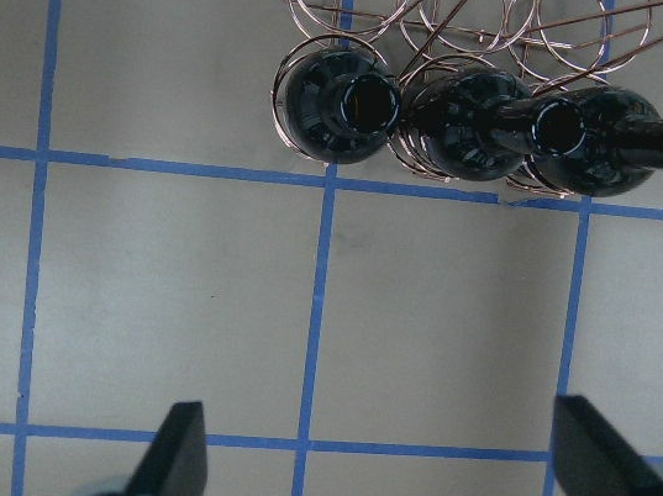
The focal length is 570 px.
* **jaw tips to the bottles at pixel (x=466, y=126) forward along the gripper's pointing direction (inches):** 7.3
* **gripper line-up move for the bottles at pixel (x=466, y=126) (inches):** 2.6 right, 3.2 up
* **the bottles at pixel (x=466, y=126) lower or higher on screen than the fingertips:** higher
